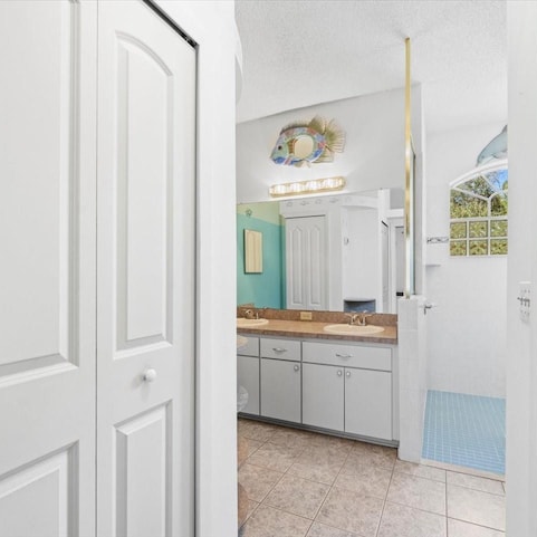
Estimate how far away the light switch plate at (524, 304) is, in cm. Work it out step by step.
Endpoints: (524, 281), (524, 322)
Physical size ≈ 12.2 cm
Apparent size = 322 - 281 = 41 px
Focal length ≈ 350 px
Depth = focal length * physical size / apparent size = 350 * 12.2 / 41 = 104.1 cm
